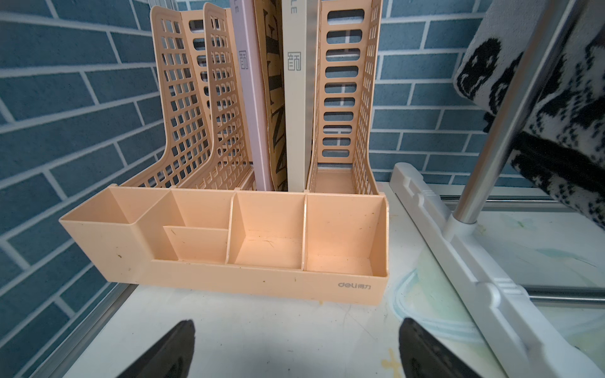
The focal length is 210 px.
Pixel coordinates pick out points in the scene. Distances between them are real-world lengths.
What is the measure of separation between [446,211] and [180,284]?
33.0cm

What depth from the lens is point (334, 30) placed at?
13.33 inches

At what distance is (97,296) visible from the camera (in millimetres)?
280

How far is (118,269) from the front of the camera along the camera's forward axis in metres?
0.23

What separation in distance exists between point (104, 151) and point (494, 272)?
1.550 ft

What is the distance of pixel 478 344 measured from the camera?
0.19m

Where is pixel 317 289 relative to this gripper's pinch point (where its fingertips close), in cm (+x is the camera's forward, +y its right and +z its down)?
(11.2, 2.1, 3.0)

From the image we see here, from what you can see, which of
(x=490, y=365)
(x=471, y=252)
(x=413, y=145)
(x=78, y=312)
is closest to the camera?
(x=490, y=365)

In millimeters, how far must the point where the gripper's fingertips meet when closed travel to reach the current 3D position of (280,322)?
134

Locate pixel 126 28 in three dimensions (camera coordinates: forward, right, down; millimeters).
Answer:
(298, -238, -230)

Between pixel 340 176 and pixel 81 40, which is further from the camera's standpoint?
pixel 340 176

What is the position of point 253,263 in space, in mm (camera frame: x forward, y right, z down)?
(241, -48, 66)

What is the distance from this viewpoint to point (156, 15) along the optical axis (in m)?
0.29

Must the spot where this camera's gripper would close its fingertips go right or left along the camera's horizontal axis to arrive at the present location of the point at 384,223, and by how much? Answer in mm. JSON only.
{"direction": "right", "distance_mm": 87}

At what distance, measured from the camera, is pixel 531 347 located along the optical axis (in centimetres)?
16.1

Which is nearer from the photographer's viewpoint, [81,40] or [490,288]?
[490,288]

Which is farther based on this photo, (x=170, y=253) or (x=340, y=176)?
(x=340, y=176)

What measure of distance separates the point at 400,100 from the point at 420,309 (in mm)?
319

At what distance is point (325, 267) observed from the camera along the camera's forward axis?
24.6 centimetres

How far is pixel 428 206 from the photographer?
295mm

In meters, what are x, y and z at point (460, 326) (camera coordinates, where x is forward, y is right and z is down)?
(0.207, 0.163, 0.115)

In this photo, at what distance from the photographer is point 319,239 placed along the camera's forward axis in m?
0.25

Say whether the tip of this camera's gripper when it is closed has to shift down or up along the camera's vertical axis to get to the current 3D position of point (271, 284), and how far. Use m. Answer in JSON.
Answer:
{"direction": "down", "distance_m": 0.026}

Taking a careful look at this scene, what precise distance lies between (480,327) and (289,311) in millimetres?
184

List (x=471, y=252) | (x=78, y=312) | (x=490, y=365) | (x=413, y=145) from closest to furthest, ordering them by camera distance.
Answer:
(x=490, y=365) → (x=471, y=252) → (x=78, y=312) → (x=413, y=145)

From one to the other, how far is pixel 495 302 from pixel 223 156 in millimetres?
384

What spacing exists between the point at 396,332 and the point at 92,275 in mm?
370
